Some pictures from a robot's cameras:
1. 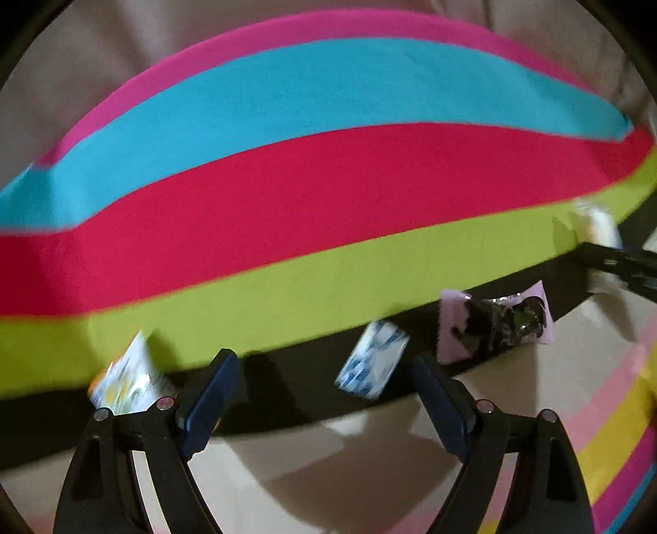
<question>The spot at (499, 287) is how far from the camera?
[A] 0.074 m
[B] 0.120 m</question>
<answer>[B]</answer>
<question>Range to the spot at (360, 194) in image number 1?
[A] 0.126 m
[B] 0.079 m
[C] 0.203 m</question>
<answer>[A]</answer>
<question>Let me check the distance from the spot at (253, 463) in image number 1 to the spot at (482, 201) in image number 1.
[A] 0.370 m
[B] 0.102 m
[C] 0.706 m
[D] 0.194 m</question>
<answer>[D]</answer>
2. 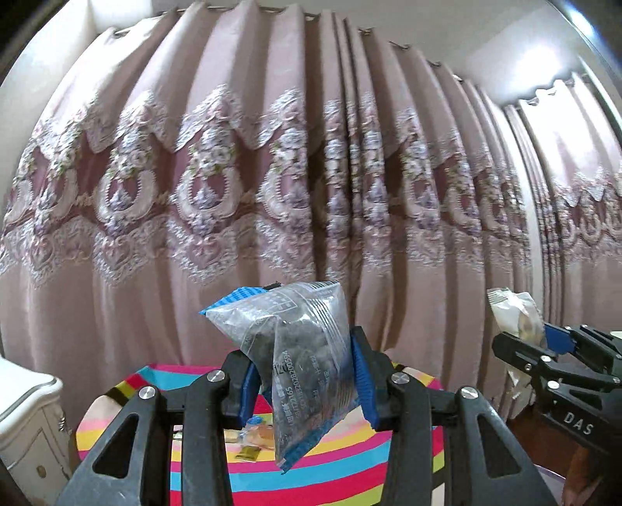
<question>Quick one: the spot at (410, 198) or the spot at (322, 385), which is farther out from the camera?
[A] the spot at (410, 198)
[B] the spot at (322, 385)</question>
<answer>[A]</answer>
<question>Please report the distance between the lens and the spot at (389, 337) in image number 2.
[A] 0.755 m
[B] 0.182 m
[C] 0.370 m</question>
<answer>[A]</answer>
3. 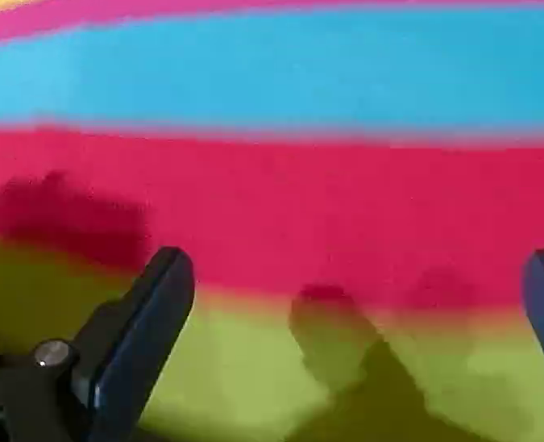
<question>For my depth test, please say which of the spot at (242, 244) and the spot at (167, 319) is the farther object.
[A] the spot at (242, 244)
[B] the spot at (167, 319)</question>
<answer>[A]</answer>
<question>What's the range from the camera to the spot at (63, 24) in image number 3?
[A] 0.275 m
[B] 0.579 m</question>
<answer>[A]</answer>
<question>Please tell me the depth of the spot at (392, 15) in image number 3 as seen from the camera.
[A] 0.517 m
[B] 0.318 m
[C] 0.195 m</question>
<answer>[C]</answer>
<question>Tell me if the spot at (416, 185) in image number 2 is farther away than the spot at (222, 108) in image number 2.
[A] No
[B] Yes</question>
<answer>[B]</answer>
